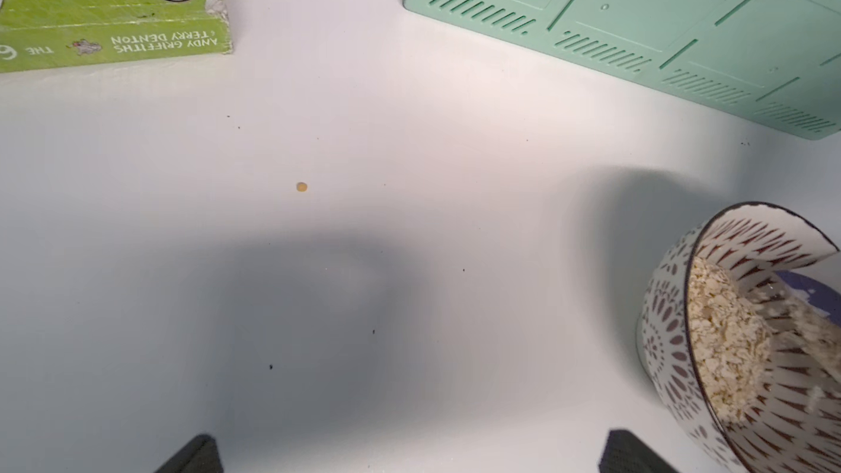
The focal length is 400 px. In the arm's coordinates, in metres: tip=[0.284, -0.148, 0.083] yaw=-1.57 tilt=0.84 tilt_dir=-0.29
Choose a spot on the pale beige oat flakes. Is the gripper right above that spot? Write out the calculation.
Pale beige oat flakes: at (723, 330)
Going straight down, the gripper lands at: (358, 406)
Offset right in the image ≈ 0.178 m
Offset up in the image ≈ 0.030 m
Image right, in the arm's axes = (cos(yaw), sin(yaw)) = (cos(-1.57), sin(-1.57)) = (0.001, -1.000)
Image up, in the arm's axes = (-sin(yaw), cos(yaw)) = (1.000, 0.001)
Move = offset right · image right + offset up · image up = 0.178 · (0.001, -1.000) + 0.030 · (1.000, 0.001) = (0.030, -0.178) m
Target = tip + move = (0.284, -0.148) + (0.030, -0.178) = (0.314, -0.326) m
Distance to move = √(0.030² + (-0.178)²) = 0.181 m
Lined up (within 0.02 m)? 0.181 ≥ 0.02, so no
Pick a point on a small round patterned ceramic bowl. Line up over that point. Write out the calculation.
Small round patterned ceramic bowl: at (661, 343)
Going straight down, the gripper lands at: (358, 406)
Offset right in the image ≈ 0.120 m
Offset up in the image ≈ 0.023 m
Image right, in the arm's axes = (cos(yaw), sin(yaw)) = (cos(-1.57), sin(-1.57)) = (0.001, -1.000)
Image up, in the arm's axes = (-sin(yaw), cos(yaw)) = (1.000, 0.001)
Move = offset right · image right + offset up · image up = 0.120 · (0.001, -1.000) + 0.023 · (1.000, 0.001) = (0.023, -0.120) m
Target = tip + move = (0.284, -0.148) + (0.023, -0.120) = (0.307, -0.268) m
Distance to move = √(0.023² + (-0.120)²) = 0.122 m
Lined up before moving (within 0.02 m)? 0.122 ≥ 0.02, so no
